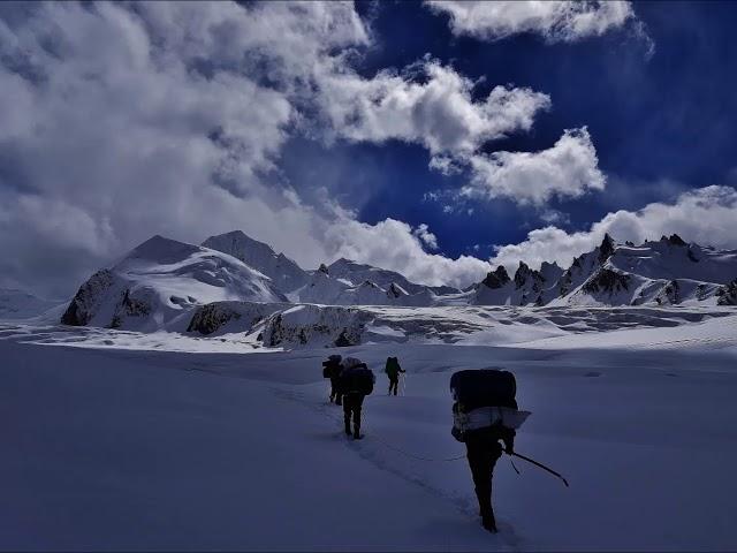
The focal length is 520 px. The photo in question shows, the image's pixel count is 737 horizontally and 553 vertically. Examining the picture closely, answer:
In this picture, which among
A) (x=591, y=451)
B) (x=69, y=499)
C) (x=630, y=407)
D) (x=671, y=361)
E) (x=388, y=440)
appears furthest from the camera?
(x=671, y=361)

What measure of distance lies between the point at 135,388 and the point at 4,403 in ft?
15.6

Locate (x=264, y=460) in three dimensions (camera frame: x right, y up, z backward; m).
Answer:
(-1.67, -2.95, -8.39)

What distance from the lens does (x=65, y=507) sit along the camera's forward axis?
16.8 ft

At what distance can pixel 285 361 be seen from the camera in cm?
4891

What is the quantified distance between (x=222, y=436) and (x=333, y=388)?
1010cm

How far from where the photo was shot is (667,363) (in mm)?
34156

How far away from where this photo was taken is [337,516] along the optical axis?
5.95 metres

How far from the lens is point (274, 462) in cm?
833

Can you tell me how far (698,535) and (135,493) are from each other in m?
6.48

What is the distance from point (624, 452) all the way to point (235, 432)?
762cm

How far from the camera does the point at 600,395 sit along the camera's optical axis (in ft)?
64.4

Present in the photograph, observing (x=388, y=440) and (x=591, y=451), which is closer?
(x=591, y=451)

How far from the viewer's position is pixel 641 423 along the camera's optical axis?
13875 millimetres

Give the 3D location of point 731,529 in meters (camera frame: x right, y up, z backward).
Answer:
(4.38, -3.05, -6.31)

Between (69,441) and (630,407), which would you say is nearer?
(69,441)

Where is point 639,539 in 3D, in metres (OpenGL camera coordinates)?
(3.05, -2.96, -5.89)

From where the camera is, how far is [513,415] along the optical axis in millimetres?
6633

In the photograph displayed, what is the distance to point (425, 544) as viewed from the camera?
545 centimetres

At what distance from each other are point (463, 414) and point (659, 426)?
30.2 feet

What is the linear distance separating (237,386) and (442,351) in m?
26.5

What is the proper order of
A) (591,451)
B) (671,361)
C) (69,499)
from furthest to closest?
(671,361) → (591,451) → (69,499)
